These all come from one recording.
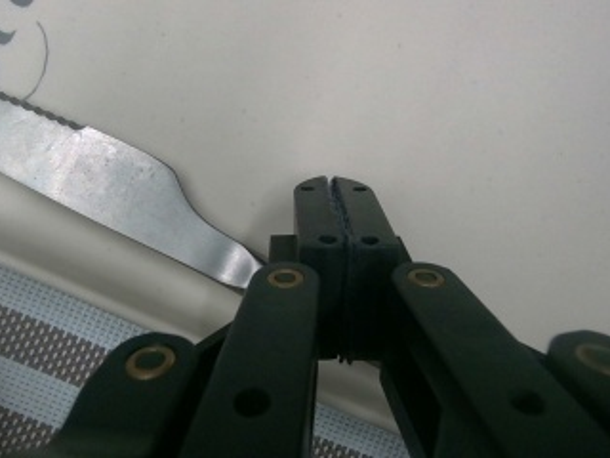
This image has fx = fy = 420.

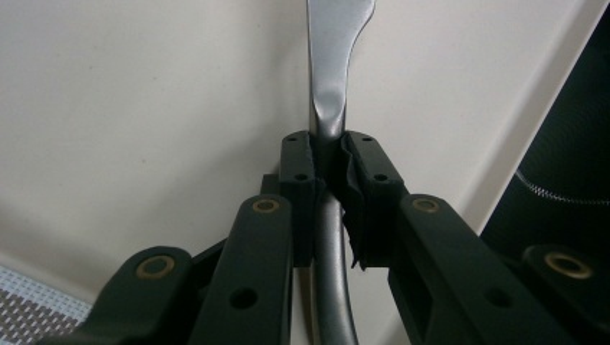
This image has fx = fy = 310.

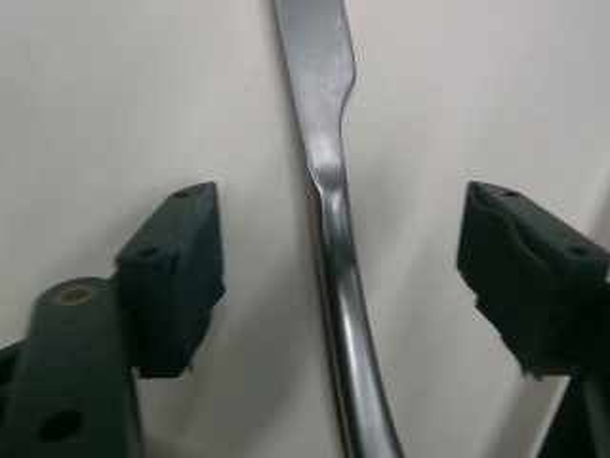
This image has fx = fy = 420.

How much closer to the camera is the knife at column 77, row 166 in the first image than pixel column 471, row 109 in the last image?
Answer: 0.030 metres.
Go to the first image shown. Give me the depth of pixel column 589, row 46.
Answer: 0.122 metres.
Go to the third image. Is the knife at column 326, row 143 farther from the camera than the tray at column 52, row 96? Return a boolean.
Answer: True
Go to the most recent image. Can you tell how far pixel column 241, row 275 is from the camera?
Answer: 0.108 metres.
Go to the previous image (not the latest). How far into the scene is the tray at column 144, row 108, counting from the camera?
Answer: 0.092 metres.
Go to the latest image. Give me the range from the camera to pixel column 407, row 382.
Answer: 0.126 metres.
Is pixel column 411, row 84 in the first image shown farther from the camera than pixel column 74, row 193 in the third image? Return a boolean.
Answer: True
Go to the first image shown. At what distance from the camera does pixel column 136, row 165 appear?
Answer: 0.106 metres.
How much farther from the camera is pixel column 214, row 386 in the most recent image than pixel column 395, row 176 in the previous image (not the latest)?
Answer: 0.026 metres.
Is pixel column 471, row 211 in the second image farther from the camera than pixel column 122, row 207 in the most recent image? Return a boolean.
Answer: True
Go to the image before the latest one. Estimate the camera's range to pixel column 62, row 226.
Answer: 0.085 metres.
